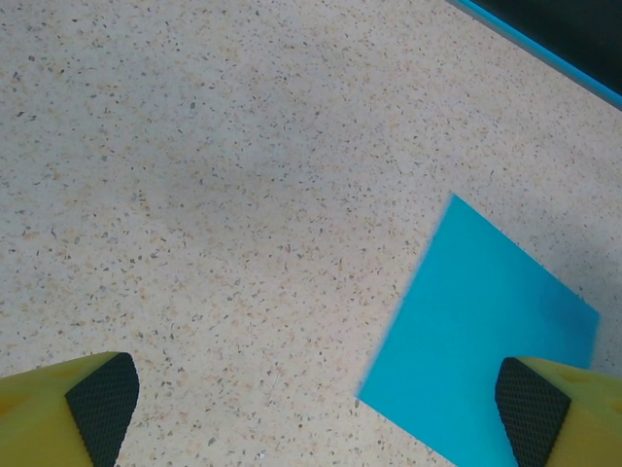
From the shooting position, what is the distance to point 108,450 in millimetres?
82

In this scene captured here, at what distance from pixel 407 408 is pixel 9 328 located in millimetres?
247

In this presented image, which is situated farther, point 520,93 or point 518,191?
point 520,93

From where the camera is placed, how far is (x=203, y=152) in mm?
260

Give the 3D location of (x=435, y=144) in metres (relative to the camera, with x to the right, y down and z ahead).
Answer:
(0.112, -0.079, 0.338)

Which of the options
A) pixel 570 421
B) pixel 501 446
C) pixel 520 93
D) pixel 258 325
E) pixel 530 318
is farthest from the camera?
pixel 520 93

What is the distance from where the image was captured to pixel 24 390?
7.0 cm

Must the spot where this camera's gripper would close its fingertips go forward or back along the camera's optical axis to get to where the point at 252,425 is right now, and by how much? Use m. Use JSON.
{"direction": "forward", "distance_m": 0.132}

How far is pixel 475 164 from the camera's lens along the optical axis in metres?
0.349

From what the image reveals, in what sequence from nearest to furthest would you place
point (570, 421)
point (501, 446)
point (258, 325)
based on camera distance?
point (570, 421) < point (258, 325) < point (501, 446)

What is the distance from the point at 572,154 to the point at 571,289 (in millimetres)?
154

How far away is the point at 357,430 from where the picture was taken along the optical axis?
0.810ft

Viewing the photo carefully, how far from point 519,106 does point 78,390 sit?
44.8cm

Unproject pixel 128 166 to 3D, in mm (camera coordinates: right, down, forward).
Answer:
(-116, -42, 240)

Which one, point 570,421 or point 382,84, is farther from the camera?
point 382,84

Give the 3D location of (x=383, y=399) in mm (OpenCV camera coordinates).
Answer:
(50, 114, 259)

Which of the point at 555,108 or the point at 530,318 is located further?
the point at 555,108

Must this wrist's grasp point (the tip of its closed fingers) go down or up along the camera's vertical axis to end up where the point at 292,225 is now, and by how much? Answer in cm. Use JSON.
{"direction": "up", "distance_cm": 4.0}

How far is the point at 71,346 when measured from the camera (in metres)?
0.204

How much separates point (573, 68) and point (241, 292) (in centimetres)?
50.2

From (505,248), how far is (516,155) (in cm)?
10.3

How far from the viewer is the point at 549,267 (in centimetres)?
34.9

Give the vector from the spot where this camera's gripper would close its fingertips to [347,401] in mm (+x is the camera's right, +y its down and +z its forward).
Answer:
(23, 77, 156)

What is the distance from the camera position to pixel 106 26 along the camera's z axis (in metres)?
0.258

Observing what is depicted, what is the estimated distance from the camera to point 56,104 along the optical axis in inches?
9.20

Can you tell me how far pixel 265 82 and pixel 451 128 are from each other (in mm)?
176

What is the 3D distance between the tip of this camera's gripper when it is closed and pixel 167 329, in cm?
15.7
